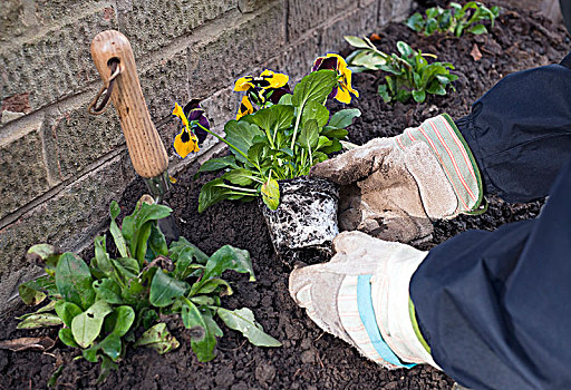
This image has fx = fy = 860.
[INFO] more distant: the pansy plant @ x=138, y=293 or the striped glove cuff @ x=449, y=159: The striped glove cuff.
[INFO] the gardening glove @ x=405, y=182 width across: 13.6 cm.
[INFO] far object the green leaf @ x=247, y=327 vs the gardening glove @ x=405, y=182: The gardening glove.
